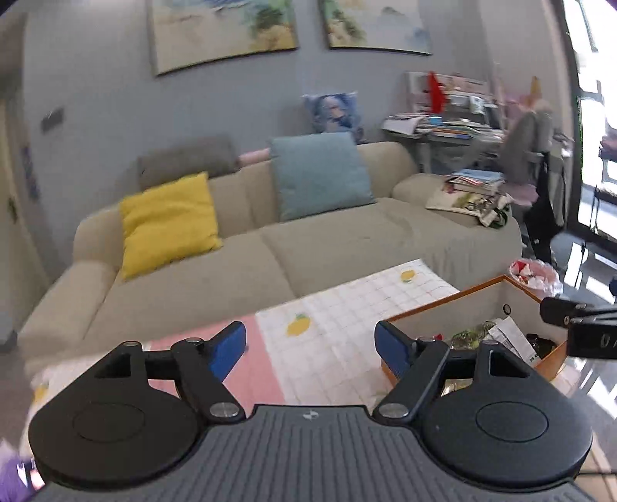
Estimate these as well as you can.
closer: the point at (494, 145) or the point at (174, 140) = point at (494, 145)
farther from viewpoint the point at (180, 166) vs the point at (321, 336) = point at (180, 166)
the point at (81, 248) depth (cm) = 112
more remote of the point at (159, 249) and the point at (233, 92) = point at (233, 92)
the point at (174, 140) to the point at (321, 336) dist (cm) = 128
